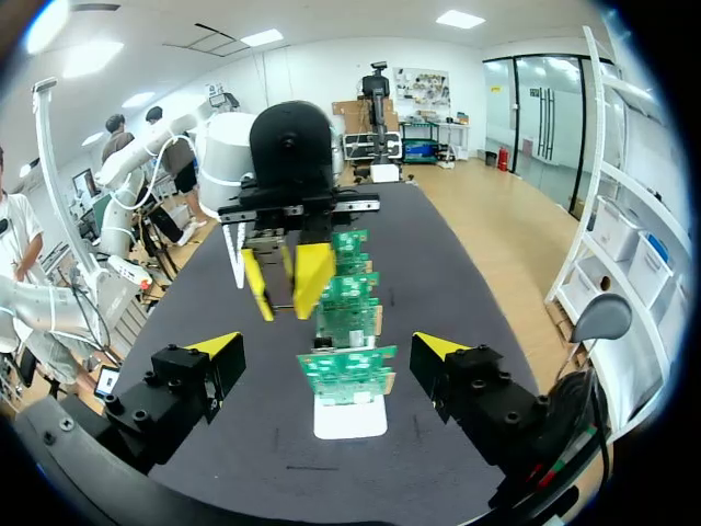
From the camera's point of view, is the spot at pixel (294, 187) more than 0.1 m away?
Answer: Yes.
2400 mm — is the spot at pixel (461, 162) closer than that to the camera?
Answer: No.
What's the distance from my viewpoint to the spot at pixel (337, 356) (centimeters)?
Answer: 14.1
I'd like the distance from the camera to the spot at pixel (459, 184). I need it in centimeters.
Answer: 263.3
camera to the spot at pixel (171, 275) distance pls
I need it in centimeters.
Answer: 159.9
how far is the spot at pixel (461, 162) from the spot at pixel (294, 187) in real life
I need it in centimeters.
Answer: 433.4
